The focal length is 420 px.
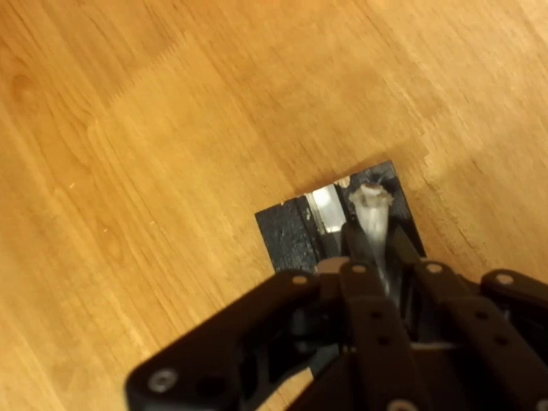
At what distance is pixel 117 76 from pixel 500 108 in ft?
0.770

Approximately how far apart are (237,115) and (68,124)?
0.123 m

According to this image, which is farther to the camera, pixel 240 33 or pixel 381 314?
pixel 240 33

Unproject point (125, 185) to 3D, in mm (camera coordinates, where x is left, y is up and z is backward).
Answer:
(99, 13, -286)

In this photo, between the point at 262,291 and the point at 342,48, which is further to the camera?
the point at 342,48

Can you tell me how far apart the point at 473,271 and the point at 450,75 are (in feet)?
0.354

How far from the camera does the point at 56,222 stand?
0.304 m

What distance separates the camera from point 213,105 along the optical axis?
0.264 meters

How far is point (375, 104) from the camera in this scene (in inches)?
9.24

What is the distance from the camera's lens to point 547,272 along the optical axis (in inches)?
8.42

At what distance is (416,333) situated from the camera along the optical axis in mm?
127

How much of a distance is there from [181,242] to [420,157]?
157 mm

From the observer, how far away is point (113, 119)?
0.285 m

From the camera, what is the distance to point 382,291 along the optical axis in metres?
0.113

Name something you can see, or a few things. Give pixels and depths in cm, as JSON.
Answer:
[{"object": "groove", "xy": [330, 210], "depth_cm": 19.0}]

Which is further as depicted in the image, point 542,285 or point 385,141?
point 385,141

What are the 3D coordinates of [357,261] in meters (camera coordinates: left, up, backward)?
(-0.026, -0.018, -0.130)

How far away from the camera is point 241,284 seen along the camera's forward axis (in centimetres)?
26.6
